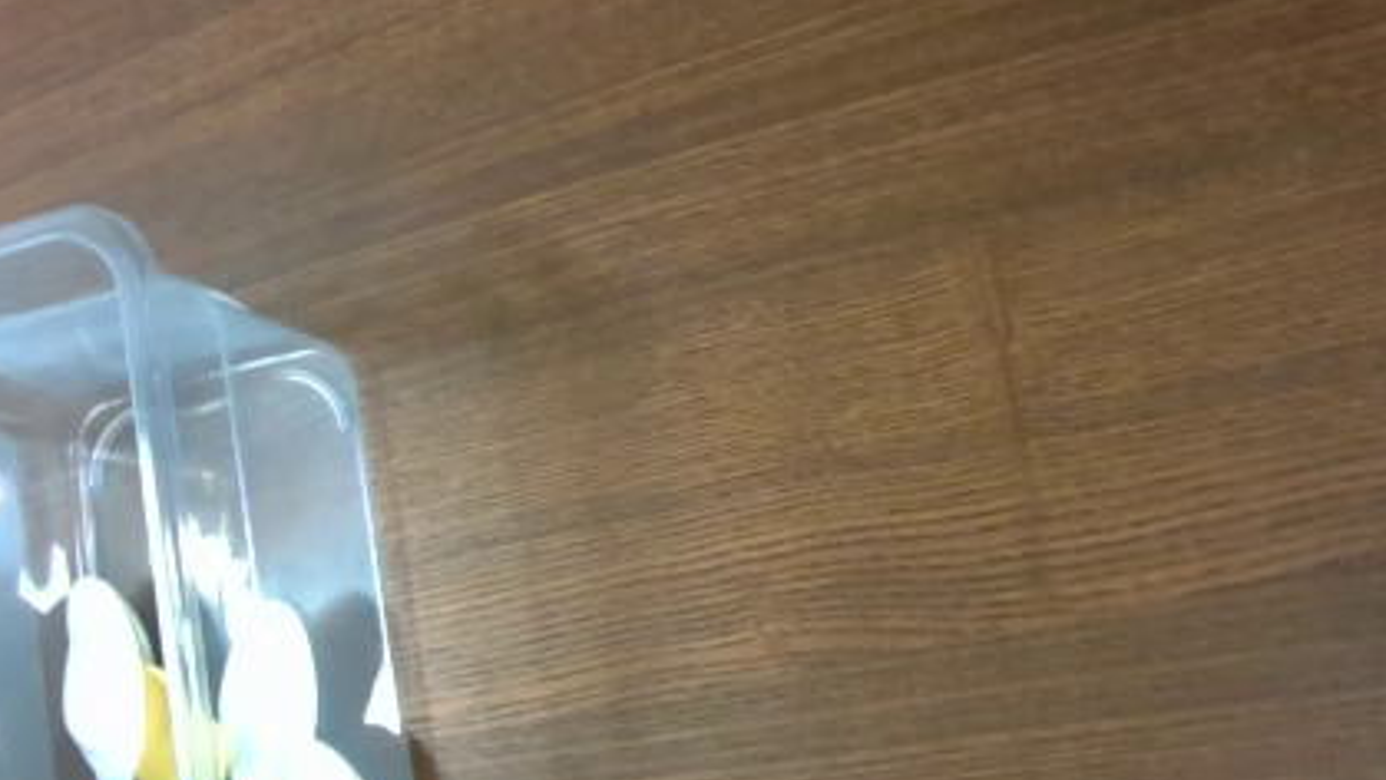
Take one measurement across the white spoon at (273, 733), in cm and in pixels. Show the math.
True span ≈ 2.5 cm
Endpoints: (226, 733), (312, 733)
Apparent span = 312 - 226 = 86 px
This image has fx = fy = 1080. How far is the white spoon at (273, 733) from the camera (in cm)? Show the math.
Distance from the camera = focal length × true span / apparent span = 1080 × 2.5 / 86 = 31.4 cm
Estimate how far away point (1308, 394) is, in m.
0.258
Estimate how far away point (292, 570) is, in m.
0.333
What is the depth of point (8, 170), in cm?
37.6
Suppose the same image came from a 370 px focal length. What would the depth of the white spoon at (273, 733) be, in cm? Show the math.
Distance from the camera = focal length × true span / apparent span = 370 × 2.5 / 86 = 10.8 cm
